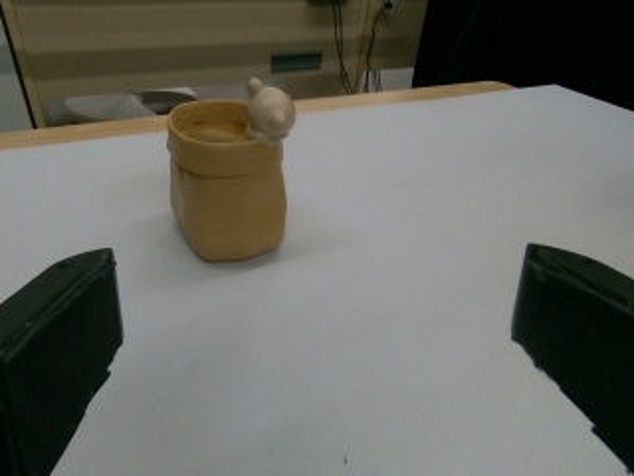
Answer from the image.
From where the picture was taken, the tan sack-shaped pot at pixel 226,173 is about 0.239 m away.
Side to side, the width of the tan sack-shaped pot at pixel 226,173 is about 0.069 m.
